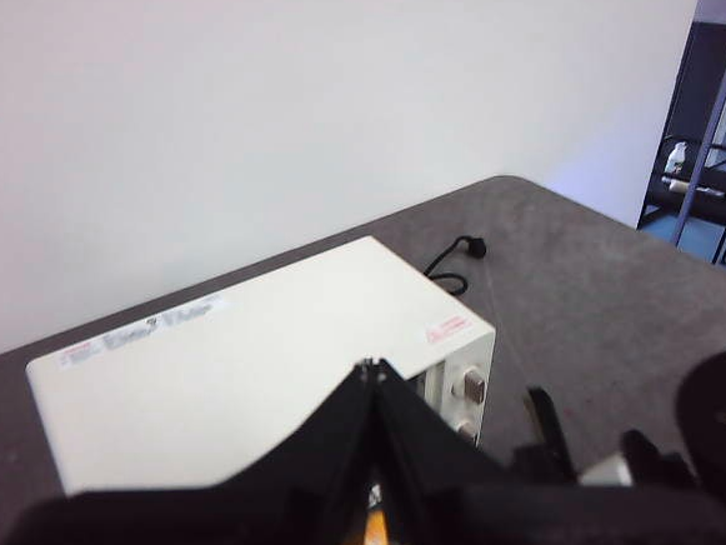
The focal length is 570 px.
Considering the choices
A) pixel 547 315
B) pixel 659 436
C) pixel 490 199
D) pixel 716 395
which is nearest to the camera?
pixel 716 395

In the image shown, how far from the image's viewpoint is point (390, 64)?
0.924m

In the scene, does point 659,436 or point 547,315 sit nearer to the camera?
point 659,436

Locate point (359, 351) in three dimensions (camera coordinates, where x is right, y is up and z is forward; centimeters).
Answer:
(-0.3, -6.8, 49.0)

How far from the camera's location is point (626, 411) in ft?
2.274

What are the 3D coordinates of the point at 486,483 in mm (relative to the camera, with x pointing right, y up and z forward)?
(17, -29, 78)

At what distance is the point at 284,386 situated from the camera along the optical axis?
1.509ft

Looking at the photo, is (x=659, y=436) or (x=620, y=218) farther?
(x=620, y=218)

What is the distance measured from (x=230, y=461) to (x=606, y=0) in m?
1.182

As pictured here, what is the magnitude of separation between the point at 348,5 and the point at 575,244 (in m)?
0.547

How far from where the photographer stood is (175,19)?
71.2 centimetres

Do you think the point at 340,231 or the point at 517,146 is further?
the point at 517,146

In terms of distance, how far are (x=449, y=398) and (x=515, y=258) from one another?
489 millimetres

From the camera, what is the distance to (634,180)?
1597mm

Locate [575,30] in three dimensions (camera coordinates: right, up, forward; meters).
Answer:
(0.431, 0.491, 1.142)

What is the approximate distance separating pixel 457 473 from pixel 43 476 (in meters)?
0.689

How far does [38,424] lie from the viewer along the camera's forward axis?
2.268 ft

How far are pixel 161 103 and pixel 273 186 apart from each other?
0.710 feet

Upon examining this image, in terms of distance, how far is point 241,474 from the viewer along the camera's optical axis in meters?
0.085

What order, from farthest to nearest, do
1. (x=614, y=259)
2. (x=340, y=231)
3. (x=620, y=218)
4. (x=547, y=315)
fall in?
(x=620, y=218), (x=340, y=231), (x=614, y=259), (x=547, y=315)

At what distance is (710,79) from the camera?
1900 mm

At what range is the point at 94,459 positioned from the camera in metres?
0.406

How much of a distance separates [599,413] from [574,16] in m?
0.817
